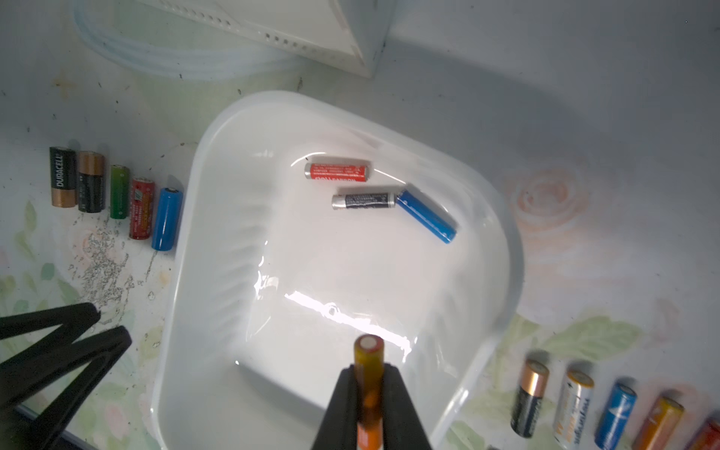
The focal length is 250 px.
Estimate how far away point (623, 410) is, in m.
0.16
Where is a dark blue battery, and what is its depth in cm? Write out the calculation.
Pixel: (171, 195)
Edge pixels: (161, 250), (172, 189)
Size in the image = √((172 − 161)² + (250 − 189)²) = 62 px
Physical size ≈ 5.1 cm
Distance from the camera = focal length × physical size ÷ size in the image = 250 × 5.1 ÷ 62 = 20.6 cm
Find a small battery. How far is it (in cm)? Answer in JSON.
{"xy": [578, 385], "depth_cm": 15.9}
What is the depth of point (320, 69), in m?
0.17
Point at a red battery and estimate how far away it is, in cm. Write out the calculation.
Pixel: (141, 186)
Edge pixels: (138, 239), (143, 178)
Size in the image = √((143 − 138)² + (239 − 178)²) = 61 px
Physical size ≈ 5.0 cm
Distance from the camera = focal length × physical size ÷ size in the image = 250 × 5.0 ÷ 61 = 20.5 cm
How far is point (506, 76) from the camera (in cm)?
14.7
